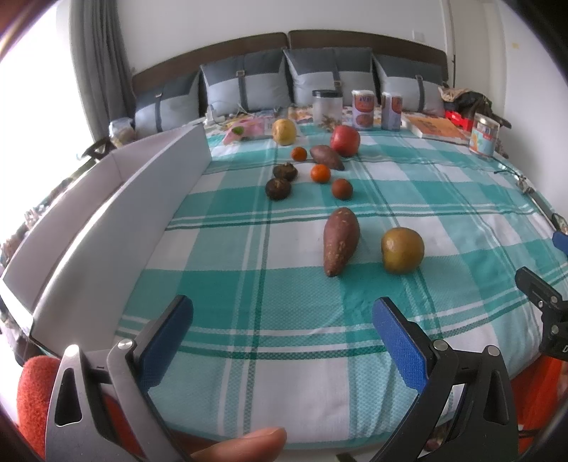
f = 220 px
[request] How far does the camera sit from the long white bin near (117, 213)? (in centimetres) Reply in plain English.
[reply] The long white bin near (117, 213) is at a depth of 20.4 cm.
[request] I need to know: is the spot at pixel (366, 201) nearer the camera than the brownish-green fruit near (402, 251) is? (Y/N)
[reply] N
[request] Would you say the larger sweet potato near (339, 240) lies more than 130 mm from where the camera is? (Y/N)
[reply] Y
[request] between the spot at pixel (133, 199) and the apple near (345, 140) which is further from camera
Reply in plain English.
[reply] Between the spot at pixel (133, 199) and the apple near (345, 140), the greater distance from the camera belongs to the apple near (345, 140).
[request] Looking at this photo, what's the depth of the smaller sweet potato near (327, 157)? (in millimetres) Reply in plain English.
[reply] The camera is separated from the smaller sweet potato near (327, 157) by 373 mm.
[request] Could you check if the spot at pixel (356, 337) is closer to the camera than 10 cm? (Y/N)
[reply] N
